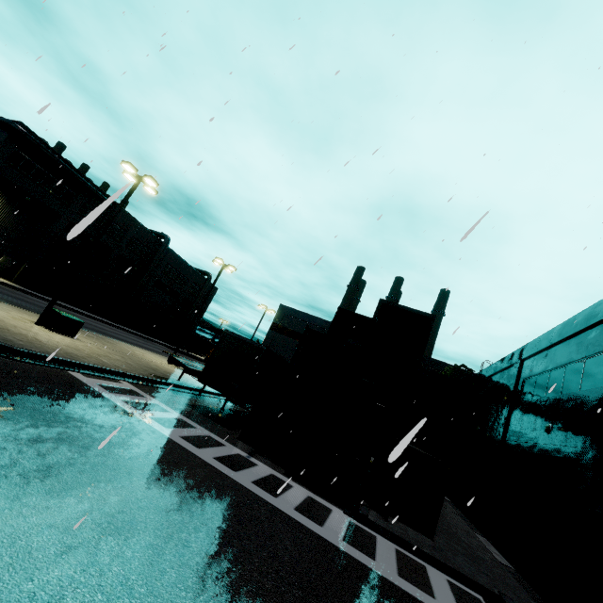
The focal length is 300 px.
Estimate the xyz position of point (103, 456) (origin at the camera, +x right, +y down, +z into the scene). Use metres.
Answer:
(-4.12, 3.22, 6.26)

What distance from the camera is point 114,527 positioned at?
14.5 feet

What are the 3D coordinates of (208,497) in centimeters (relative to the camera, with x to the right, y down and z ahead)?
(-202, 429, 658)

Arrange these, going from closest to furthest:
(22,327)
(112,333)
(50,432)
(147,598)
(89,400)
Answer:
(147,598) → (50,432) → (89,400) → (22,327) → (112,333)

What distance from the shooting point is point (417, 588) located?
6.90 m

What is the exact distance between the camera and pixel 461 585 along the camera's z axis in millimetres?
8219

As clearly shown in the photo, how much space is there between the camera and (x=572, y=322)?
46.3 ft

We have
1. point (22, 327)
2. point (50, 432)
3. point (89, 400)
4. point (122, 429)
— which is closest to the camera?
point (50, 432)

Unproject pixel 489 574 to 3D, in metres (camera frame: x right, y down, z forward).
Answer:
(5.87, 8.52, 9.41)

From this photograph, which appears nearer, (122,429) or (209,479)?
(209,479)

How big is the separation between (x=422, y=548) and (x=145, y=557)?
27.4ft

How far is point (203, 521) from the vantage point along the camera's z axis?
5.62 m

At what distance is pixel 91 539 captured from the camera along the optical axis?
4020 mm

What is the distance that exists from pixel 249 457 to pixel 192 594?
7.22 meters

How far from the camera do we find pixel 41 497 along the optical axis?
14.2 ft

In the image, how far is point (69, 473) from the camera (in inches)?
204

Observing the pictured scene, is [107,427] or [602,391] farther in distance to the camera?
[602,391]

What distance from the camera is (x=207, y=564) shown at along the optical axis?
179 inches

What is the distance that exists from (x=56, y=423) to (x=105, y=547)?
158 inches

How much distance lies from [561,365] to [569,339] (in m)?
1.28

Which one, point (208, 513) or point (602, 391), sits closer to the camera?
point (208, 513)

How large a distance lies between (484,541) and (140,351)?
25.5 meters

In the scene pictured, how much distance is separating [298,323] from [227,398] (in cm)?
1864
